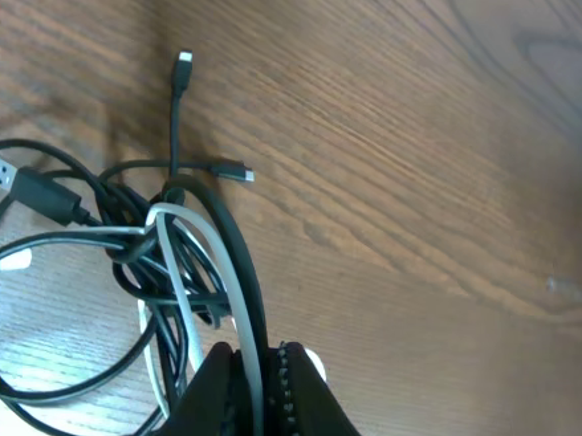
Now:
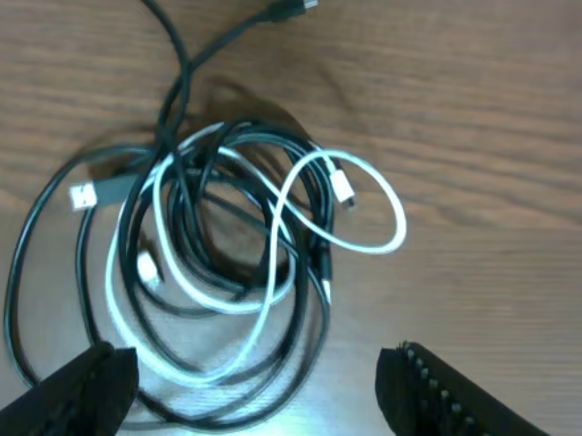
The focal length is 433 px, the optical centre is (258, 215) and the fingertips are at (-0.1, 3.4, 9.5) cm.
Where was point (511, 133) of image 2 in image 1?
[371, 183]
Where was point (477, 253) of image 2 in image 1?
[321, 269]
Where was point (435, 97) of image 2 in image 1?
[328, 135]
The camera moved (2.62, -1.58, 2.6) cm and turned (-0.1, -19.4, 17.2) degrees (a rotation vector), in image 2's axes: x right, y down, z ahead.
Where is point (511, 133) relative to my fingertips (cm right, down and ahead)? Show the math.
In image 1: (371, 183)
Lens distortion: small, but there's too little parallax to triangulate reliably
Depth: about 27.5 cm
Right of the camera: about 16.2 cm
Down from the camera: about -5.3 cm
Offset = (right, down, depth) - fingertips = (16.2, -5.3, 27.5) - (-0.1, 3.4, 9.5) = (16.3, -8.7, 18.0) cm
Would the fingertips close on that exact spot? no
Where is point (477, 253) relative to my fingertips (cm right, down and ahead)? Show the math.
In image 1: (321, 269)
Lens distortion: small
With the camera's turn undone = (321, 269) rotated by (0.1, 19.4, -17.2) degrees = (498, 227)
Disparity in y = 227 - 253 = -26 px
Pixels from centre = 227 - 215 = 12 px
Depth = (focal length * move down - pixels from centre * move ahead) / disparity = (433 * (-1.58) - 12 * 2.6) / (-26) = (-684.14 - 31.2) / (-26) = -715.34 / (-26) = 27.5 cm
Right of the camera = (x - centre x) * depth / focal length = (477 - 258) * 27.5 / 433 = 13.9 cm
Down from the camera = (y - centre y) * depth / focal length = (253 - 215) * 27.5 / 433 = 2.4 cm
Offset = (right, down, depth) - fingertips = (13.9, 2.4, 27.5) - (-0.1, 3.4, 9.5) = (14.0, -1.0, 18.0) cm
Would the fingertips close on that exact spot? no
